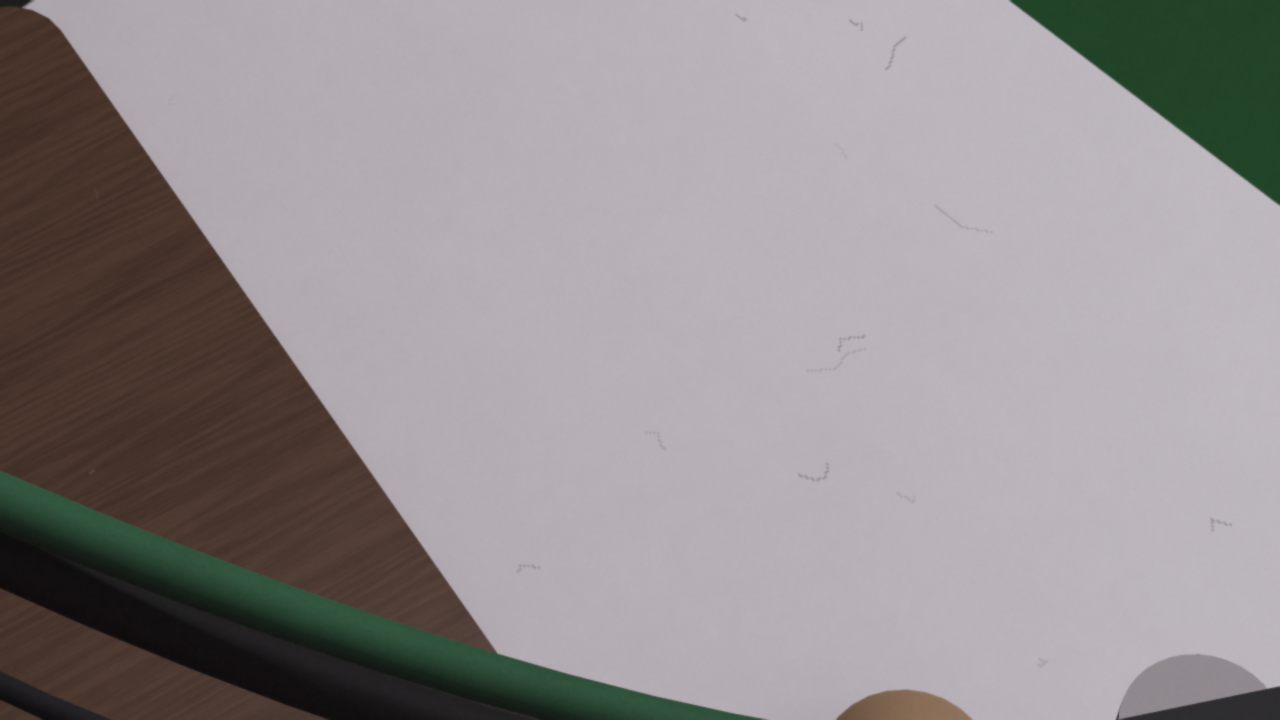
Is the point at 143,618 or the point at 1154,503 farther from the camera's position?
the point at 1154,503

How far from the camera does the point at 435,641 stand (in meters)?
0.51

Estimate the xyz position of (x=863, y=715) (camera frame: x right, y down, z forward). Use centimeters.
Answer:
(4.7, 7.5, 69.1)

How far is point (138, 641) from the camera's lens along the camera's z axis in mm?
496

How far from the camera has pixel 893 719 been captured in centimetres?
68.7

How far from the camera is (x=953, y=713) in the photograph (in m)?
0.69

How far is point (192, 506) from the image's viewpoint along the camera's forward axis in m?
0.75

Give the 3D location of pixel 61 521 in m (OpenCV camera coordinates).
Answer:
(-0.084, 0.023, 0.472)

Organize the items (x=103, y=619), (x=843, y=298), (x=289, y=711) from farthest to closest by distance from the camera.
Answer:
(x=843, y=298), (x=289, y=711), (x=103, y=619)

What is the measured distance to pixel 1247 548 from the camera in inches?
29.71

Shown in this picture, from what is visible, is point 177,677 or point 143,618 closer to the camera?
point 143,618

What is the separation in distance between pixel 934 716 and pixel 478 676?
203 mm

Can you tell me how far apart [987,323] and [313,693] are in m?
0.31

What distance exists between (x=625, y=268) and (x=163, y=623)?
1.020 ft

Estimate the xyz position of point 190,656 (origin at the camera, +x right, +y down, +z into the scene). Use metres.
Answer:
(-0.069, 0.045, 0.500)

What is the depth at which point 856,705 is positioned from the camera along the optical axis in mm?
698

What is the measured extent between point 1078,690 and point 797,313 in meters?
0.12

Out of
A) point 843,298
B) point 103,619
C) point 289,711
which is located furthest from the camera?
point 843,298

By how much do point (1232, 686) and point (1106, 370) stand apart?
0.27 meters

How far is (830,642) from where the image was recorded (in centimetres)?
74.0

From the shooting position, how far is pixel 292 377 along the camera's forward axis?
0.77 m

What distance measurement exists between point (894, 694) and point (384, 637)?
0.718ft
